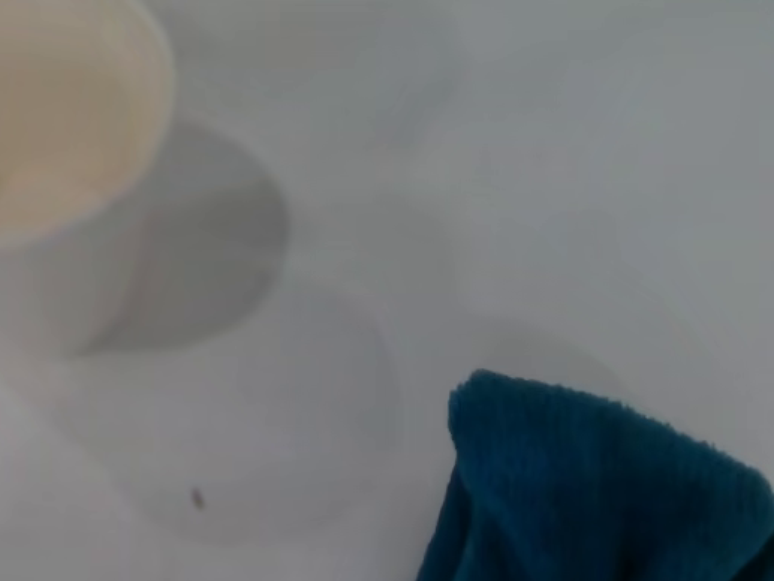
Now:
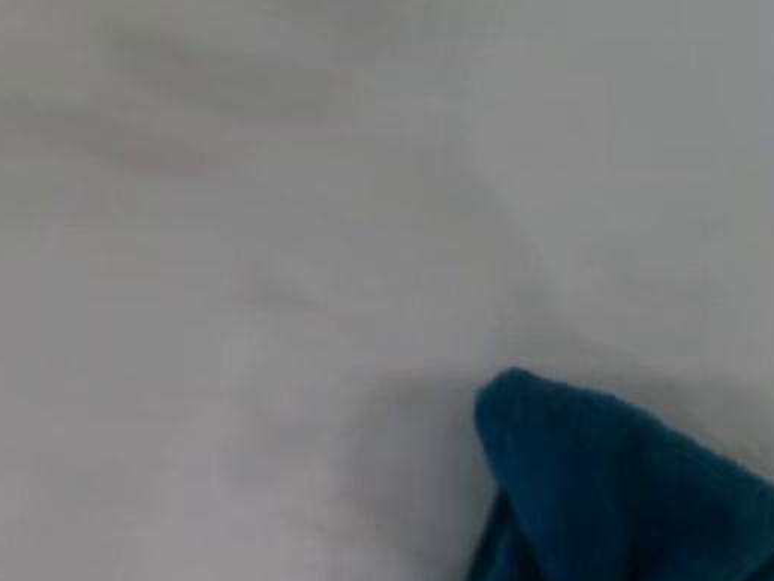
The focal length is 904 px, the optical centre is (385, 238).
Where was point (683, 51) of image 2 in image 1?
[712, 319]
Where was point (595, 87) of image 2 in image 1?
[636, 381]
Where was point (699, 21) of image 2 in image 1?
[720, 286]
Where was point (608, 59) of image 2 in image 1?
[642, 348]
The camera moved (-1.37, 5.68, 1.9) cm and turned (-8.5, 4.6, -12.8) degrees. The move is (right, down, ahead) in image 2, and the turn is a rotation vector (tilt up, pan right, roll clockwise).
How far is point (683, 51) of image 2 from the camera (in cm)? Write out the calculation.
In image 1: (712, 319)
Lens distortion: small
Without the rotation = (712, 319) rotated by (8.5, -4.6, 12.8) degrees = (620, 246)
Shift in y = 246 - 51 = 195 px
Pixels from centre = 246 - 238 = 8 px
Depth = (focal length * move down - pixels from centre * move ahead) / shift = (904 * 5.68 - 8 * 1.9) / 195 = (5134.72 - 15.2) / 195 = 5119.52 / 195 = 26.3 cm
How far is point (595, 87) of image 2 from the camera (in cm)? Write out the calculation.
In image 1: (636, 381)
Lens distortion: small
Without the rotation = (636, 381) rotated by (8.5, -4.6, 12.8) degrees = (535, 288)
Shift in y = 288 - 87 = 201 px
Pixels from centre = 288 - 238 = 50 px
Depth = (focal length * move down - pixels from centre * move ahead) / shift = (904 * 5.68 - 50 * 1.9) / 201 = (5134.72 - 95) / 201 = 5039.72 / 201 = 25.1 cm
